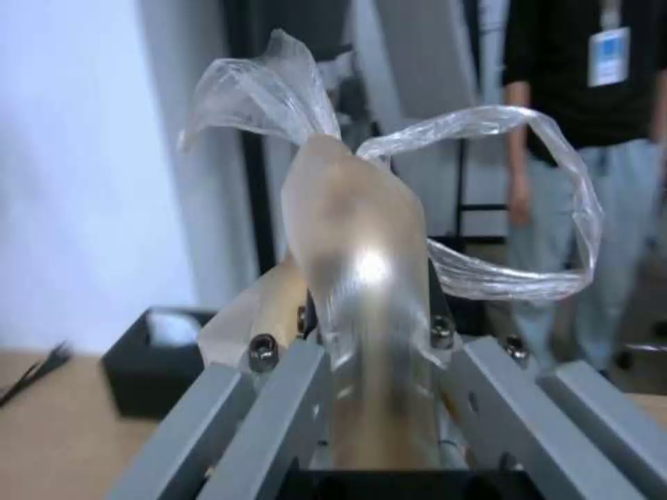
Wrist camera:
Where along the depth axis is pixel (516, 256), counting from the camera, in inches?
about 51.8 inches

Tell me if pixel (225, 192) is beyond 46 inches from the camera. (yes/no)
no

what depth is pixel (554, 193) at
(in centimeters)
about 116.9 centimeters

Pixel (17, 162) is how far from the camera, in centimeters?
about 59.8 centimeters

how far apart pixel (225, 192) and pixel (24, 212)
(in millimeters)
about 364 millimeters

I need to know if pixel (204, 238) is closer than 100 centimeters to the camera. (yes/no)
yes

